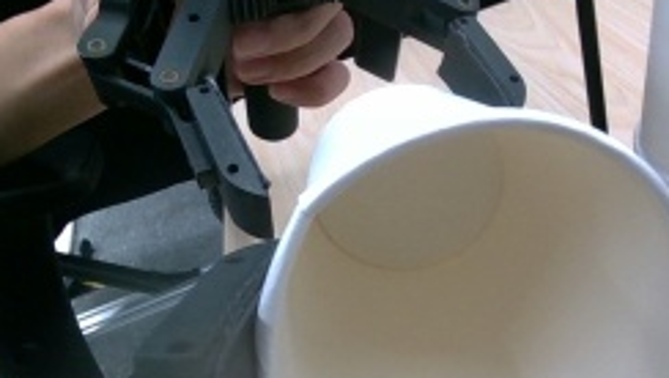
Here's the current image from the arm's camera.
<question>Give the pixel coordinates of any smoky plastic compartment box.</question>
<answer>I don't see any smoky plastic compartment box in this image.</answer>
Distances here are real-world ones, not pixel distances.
<question>The point at (105,12) to the point at (629,234), how far? A rough figure will do. Answer in a sentence.</question>
<answer>A string stretched from the point at (105,12) to the point at (629,234) would measure 16 cm.</answer>
<question>Give the pixel coordinates of any cup.</question>
<answer>(478,327)</answer>
<question>Roughly how far is the point at (577,302) from the point at (497,204) in the actual scene? A rough figure will do. Answer in a sentence.</question>
<answer>The actual distance between the point at (577,302) and the point at (497,204) is close to 5 cm.</answer>
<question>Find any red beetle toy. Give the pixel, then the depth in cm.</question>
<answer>I can't find the red beetle toy in this picture.</answer>
